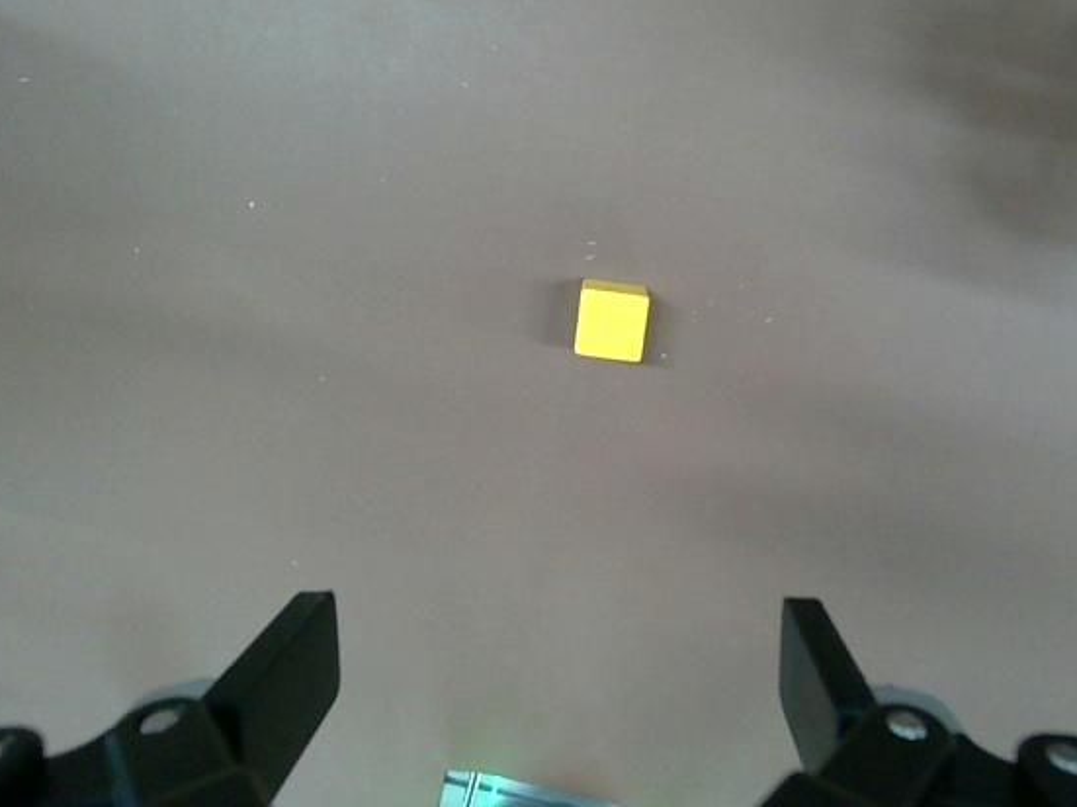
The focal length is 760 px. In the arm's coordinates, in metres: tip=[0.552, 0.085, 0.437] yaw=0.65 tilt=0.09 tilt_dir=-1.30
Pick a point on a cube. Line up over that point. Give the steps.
Cube: pixel (612, 321)
Where the gripper would land: (613, 316)
Gap right in the picture ~ -0.001 m
Gap up in the picture ~ -0.003 m
Picture right, in the arm's axes = (cos(yaw), sin(yaw)) = (cos(0.65), sin(0.65)) = (0.796, 0.605)
Picture up, in the arm's axes = (-sin(yaw), cos(yaw)) = (-0.605, 0.796)
Move = gap right * picture right + gap up * picture up = -0.001 * (0.796, 0.605) + (-0.003) * (-0.605, 0.796) = (0.001, -0.003) m
New position = tip + move = (0.552, 0.085) + (0.001, -0.003) = (0.553, 0.082) m
Distance to move = sqrt(0.001**2 + (-0.003)**2) = 0.003 m
Lined up already (within 0.02 m)? 0.003 < 0.02, so yes
